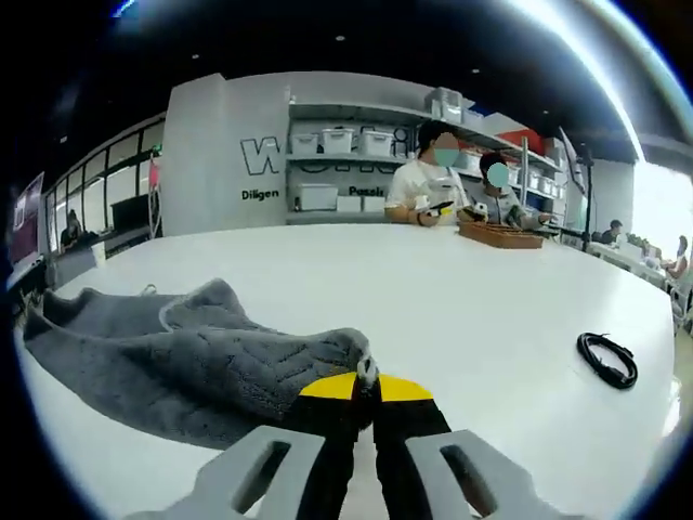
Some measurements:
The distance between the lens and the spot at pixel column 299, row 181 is 248.6 centimeters.
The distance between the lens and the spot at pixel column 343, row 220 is 257.0 centimeters.
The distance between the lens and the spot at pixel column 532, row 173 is 240.2 centimeters.
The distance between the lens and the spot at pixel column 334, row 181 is 257.5 centimeters.
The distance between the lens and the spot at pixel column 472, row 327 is 25.8 centimeters.
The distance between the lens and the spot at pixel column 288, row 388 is 12.5 centimeters.
